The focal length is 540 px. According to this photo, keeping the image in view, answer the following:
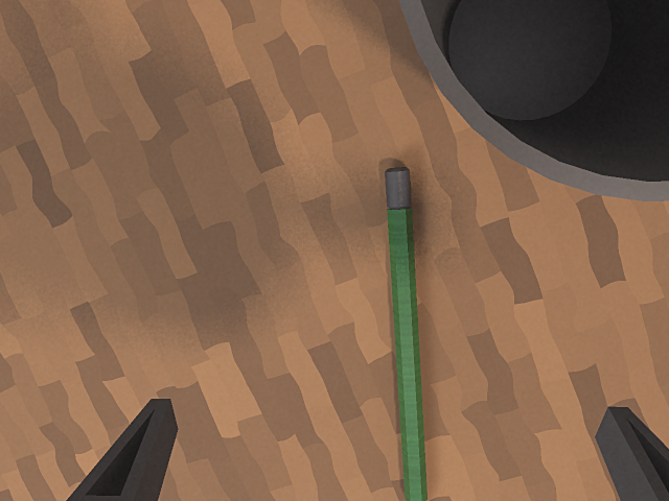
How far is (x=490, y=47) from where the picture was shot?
18.1 cm

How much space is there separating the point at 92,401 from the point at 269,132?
0.14m

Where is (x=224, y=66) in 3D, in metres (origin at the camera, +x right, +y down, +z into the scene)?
(-0.040, -0.067, 0.198)

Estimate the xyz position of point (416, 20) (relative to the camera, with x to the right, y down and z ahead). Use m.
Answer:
(0.012, -0.035, 0.081)

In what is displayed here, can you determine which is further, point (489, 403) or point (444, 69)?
point (489, 403)

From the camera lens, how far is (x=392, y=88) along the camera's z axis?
0.629 ft

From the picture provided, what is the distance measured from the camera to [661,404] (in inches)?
7.91

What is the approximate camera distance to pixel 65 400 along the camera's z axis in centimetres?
23.7

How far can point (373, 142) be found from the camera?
0.644 feet

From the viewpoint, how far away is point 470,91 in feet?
0.60

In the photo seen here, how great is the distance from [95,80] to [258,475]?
0.565 ft

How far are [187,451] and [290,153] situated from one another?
135 millimetres

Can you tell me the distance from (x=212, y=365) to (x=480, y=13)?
0.17m

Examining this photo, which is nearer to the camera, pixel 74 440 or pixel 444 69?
pixel 444 69

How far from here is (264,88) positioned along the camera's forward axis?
19.8 cm

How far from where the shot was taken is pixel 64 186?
21.7 cm

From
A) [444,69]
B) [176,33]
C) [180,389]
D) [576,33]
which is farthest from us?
[180,389]
